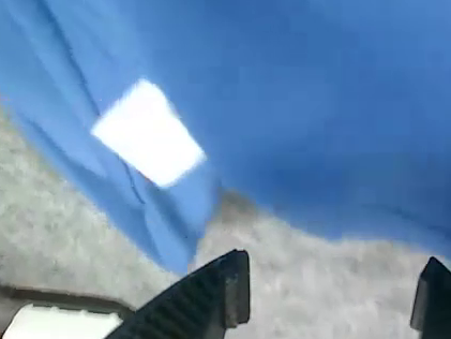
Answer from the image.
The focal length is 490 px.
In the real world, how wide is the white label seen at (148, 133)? About 32 mm.
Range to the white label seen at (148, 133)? 155 mm.
